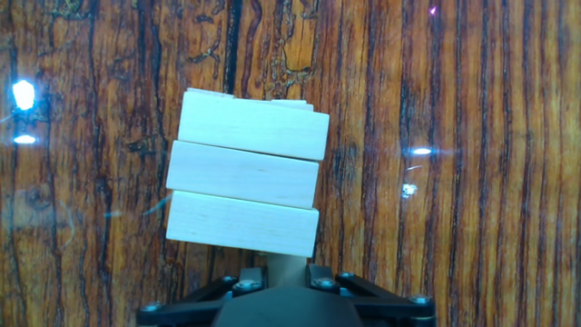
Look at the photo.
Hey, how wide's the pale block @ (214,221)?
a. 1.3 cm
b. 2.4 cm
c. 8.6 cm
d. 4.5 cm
b. 2.4 cm
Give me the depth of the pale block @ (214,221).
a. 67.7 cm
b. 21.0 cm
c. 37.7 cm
b. 21.0 cm
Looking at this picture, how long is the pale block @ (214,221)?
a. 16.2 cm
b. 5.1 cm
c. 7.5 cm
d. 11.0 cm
c. 7.5 cm
